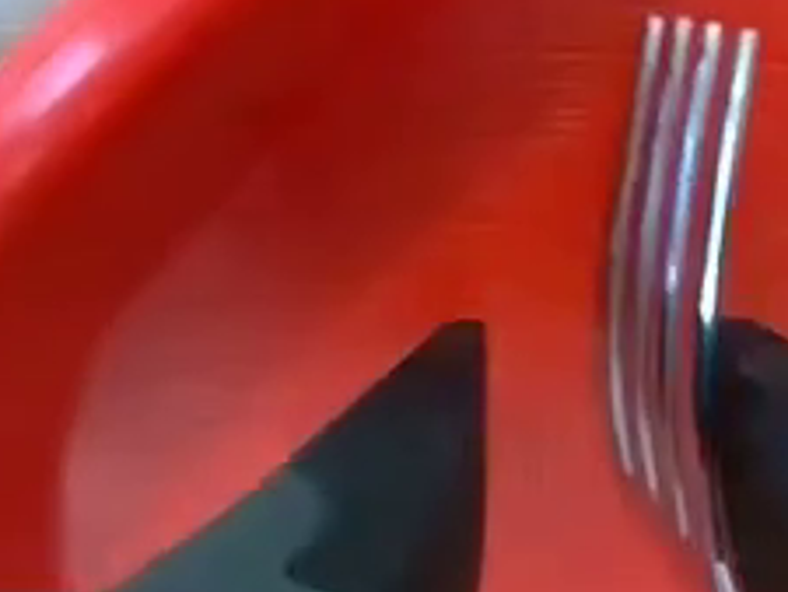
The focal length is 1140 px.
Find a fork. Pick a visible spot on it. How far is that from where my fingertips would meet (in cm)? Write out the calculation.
Where the fingertips would meet: at (613, 376), depth ≈ 11.0 cm
Fork: at (691, 113), depth ≈ 10.9 cm
Ahead = object depth − fingertip depth = 10.9 − 11.0 = -0.1 cm
Right of the fingertips ≈ 0.7 cm
Down from the fingertips ≈ -2.5 cm
Total distance = √(ahead² + right² + down²) = √((-0.1)² + 0.7² + (-2.5)²) = 2.6 cm
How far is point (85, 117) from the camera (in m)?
0.09
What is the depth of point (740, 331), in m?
0.10
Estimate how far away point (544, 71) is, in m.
0.11
